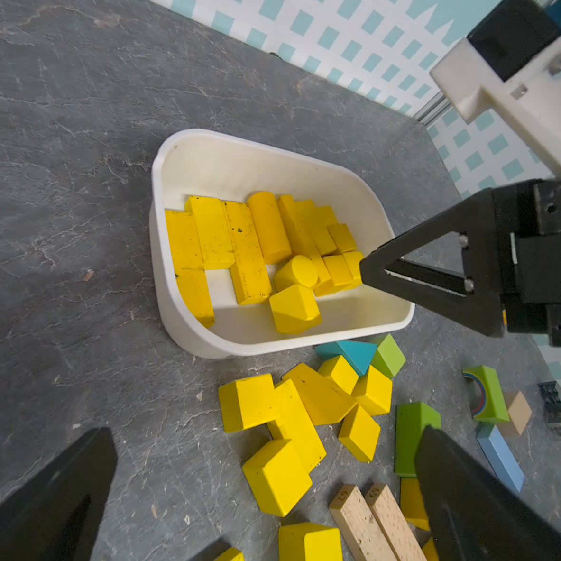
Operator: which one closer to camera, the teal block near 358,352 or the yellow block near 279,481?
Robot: The yellow block, by the look of it.
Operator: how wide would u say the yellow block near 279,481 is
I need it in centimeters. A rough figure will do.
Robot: 4 centimeters wide.
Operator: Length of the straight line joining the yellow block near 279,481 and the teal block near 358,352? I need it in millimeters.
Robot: Estimated: 127 millimeters.
